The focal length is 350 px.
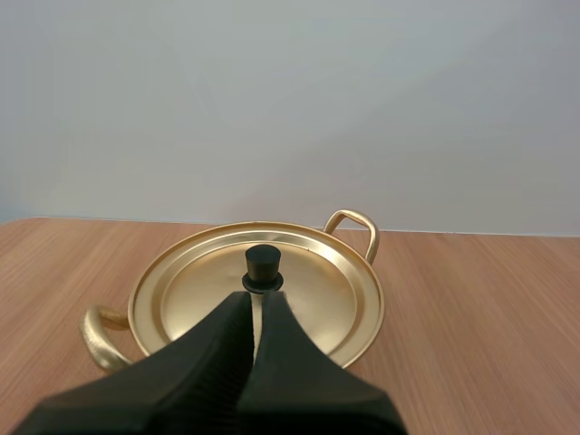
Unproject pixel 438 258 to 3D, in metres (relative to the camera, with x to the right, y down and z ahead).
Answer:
(0.162, 0.048, 0.402)

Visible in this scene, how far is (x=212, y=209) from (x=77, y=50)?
214 mm

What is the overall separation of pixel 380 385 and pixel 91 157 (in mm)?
383

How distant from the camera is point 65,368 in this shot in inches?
10.15

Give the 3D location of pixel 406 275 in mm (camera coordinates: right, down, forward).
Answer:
(116, 63, 371)

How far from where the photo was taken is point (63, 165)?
408 mm

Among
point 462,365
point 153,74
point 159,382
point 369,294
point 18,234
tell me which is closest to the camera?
point 159,382

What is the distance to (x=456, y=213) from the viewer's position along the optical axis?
44.1cm

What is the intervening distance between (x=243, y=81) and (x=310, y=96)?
7.1 cm

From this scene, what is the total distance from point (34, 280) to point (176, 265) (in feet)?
0.619

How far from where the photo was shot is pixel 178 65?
0.352 metres

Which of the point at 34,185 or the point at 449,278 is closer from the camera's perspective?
the point at 449,278

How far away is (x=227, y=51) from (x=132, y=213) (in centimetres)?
23.2

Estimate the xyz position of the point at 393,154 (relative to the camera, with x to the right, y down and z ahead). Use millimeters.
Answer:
(111, -71, 401)

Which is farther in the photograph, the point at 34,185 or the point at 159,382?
the point at 34,185

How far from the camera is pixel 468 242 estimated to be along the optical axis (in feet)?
1.428

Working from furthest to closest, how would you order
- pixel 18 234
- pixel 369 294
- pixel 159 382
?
pixel 18 234, pixel 369 294, pixel 159 382

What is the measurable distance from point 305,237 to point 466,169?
0.777ft

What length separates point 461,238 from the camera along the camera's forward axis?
1.454 feet

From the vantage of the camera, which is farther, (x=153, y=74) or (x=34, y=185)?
(x=34, y=185)

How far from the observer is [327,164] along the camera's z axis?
0.408 meters

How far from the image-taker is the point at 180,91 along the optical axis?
0.365 metres

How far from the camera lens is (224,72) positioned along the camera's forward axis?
35.6 cm
